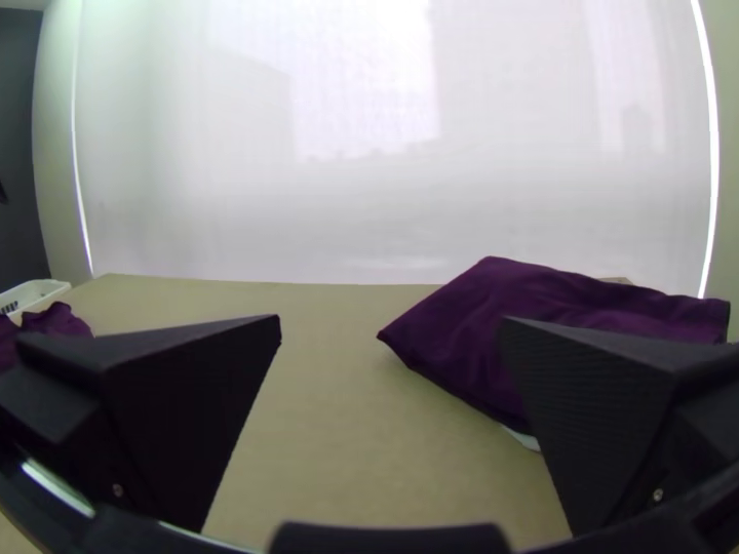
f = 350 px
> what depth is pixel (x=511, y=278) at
approximately 0.334m
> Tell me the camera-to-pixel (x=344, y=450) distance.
approximately 0.252m
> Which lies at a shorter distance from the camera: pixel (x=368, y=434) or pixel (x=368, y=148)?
pixel (x=368, y=434)
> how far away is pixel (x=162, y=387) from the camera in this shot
approximately 0.056m
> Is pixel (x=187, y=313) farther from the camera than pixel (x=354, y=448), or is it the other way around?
pixel (x=187, y=313)
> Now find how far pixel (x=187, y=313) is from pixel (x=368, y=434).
approximately 0.402m
